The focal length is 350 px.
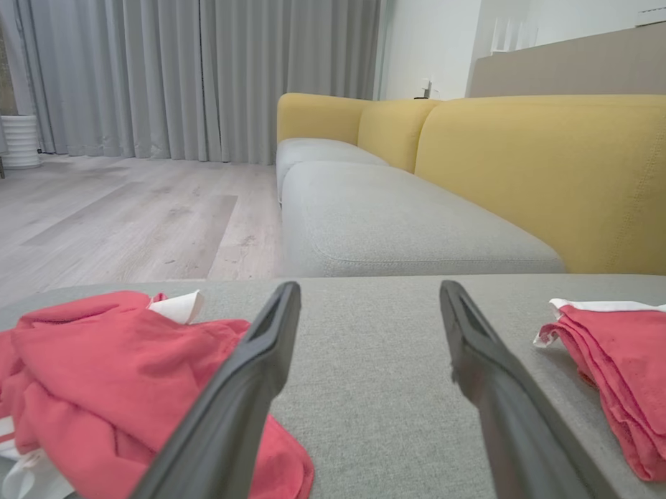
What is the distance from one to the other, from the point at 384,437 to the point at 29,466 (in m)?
0.183

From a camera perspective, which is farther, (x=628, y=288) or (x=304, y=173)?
(x=304, y=173)

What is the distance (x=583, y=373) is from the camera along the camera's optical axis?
259 mm

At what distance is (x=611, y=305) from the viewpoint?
0.912ft

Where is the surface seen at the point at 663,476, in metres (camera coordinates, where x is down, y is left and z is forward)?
(0.138, -0.200, 0.178)

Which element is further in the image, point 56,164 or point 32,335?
point 56,164

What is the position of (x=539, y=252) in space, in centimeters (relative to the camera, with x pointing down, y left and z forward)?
(0.4, -44.5, 71.4)

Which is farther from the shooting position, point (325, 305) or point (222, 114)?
point (222, 114)

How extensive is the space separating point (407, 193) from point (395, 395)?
831mm

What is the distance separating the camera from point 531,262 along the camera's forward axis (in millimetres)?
686

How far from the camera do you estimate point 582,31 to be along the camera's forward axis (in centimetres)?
137.0

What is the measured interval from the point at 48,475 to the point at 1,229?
186.9 cm

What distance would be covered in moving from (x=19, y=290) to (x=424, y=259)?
1.202m

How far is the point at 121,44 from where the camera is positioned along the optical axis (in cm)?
310.6

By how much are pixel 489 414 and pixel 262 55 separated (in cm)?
373.7

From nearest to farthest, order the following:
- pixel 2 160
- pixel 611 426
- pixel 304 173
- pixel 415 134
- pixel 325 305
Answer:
pixel 611 426 → pixel 325 305 → pixel 304 173 → pixel 415 134 → pixel 2 160

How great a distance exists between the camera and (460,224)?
75.5cm

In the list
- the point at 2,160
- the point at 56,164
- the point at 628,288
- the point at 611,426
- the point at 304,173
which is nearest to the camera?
the point at 611,426

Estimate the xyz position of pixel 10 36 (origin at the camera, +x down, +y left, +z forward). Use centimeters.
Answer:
(-163.8, 246.9, 285.1)

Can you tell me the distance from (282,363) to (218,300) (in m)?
0.315

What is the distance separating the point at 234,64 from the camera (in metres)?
3.281

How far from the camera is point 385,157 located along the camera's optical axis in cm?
204.0

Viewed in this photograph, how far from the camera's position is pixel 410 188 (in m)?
1.092
